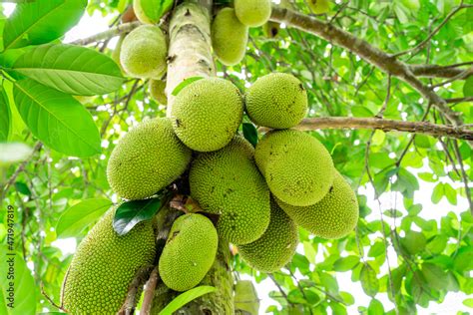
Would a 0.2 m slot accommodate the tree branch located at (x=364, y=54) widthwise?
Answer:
Yep.
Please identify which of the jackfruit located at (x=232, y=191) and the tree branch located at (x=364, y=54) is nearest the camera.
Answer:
jackfruit
